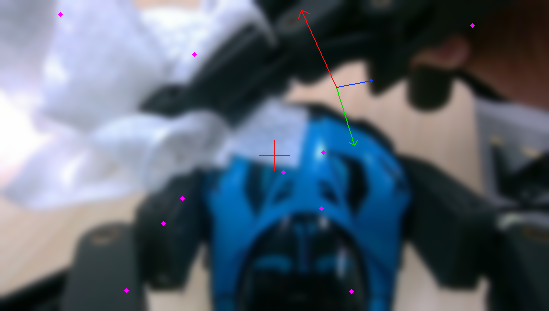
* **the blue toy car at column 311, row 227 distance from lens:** 7.5 cm.
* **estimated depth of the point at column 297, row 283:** 7.5 cm.
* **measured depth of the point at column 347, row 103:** 30.3 cm.
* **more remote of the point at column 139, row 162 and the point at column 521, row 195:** The point at column 521, row 195.
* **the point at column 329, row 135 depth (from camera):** 7.9 cm.
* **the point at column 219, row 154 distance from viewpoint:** 8.8 cm.
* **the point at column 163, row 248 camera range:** 6.7 cm.
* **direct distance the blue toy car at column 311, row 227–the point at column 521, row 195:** 138.5 cm.
